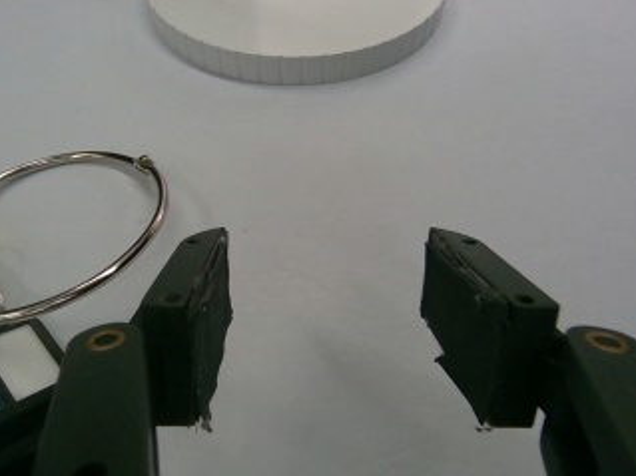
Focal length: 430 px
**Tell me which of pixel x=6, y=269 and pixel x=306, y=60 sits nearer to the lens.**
pixel x=6, y=269

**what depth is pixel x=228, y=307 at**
9.6 centimeters

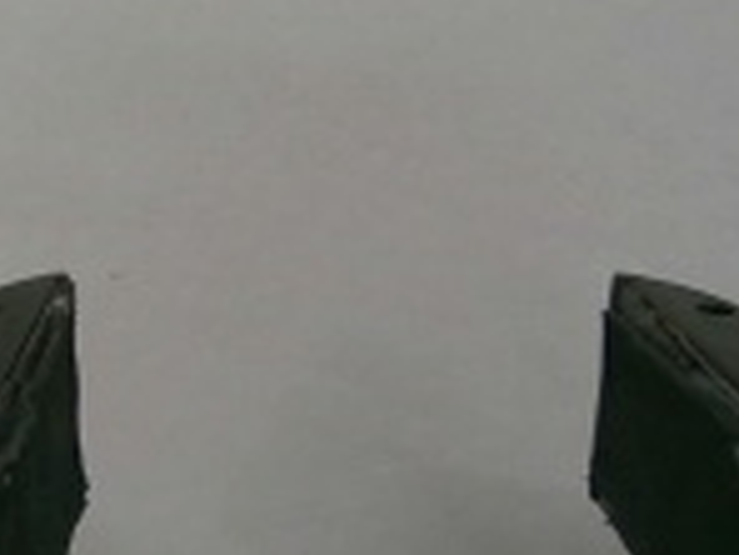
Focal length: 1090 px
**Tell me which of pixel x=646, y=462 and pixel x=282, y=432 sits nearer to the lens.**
pixel x=646, y=462

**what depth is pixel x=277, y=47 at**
16.3 centimeters

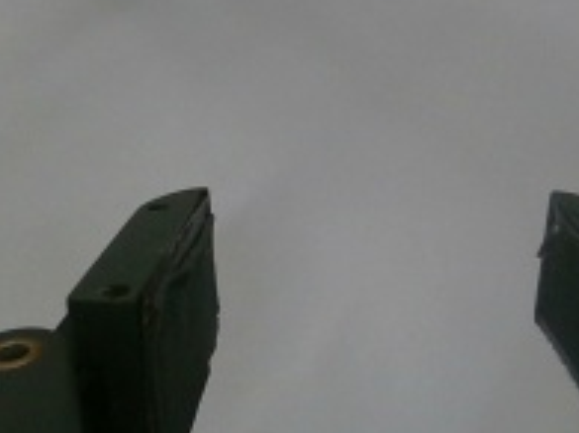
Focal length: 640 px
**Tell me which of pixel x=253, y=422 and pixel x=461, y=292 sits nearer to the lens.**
pixel x=253, y=422

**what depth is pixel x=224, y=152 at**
22.3 centimeters

